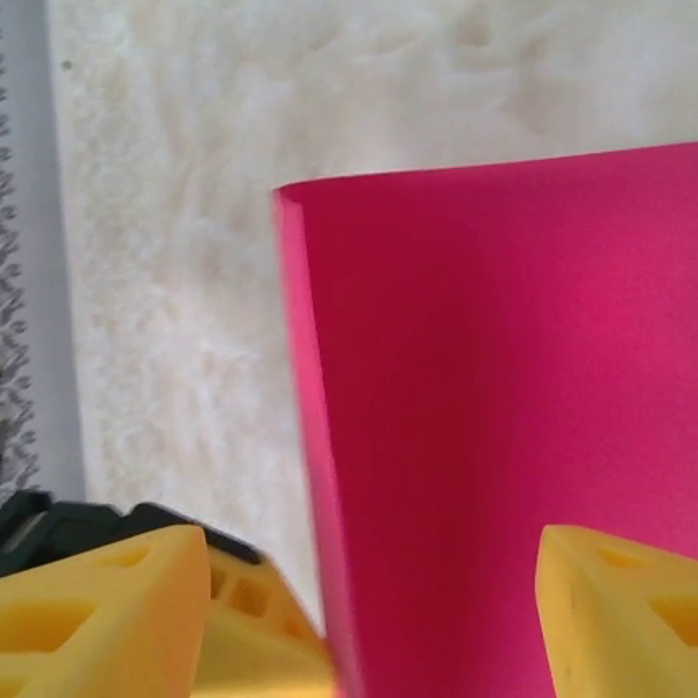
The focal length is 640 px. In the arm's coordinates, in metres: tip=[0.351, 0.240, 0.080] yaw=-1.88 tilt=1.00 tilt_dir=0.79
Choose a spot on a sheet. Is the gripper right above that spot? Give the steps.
Sheet: at (550, 406)
Going straight down, the gripper lands at: (640, 470)
Offset right in the image ≈ -0.019 m
Offset up in the image ≈ 0.011 m
Image right, in the arm's axes = (cos(yaw), sin(yaw)) = (cos(-1.88), sin(-1.88)) = (-0.304, -0.953)
Image up, in the arm's axes = (-sin(yaw), cos(yaw)) = (0.953, -0.304)
Move = offset right × image right + offset up × image up = -0.019 × (-0.304, -0.953) + 0.011 × (0.953, -0.304) = (0.016, 0.015) m
Target = tip + move = (0.351, 0.240) + (0.016, 0.015) = (0.367, 0.255) m
Distance to move = √(0.016² + 0.015²) = 0.022 m
Lined up (within 0.02 m)? 0.022 ≥ 0.02, so no
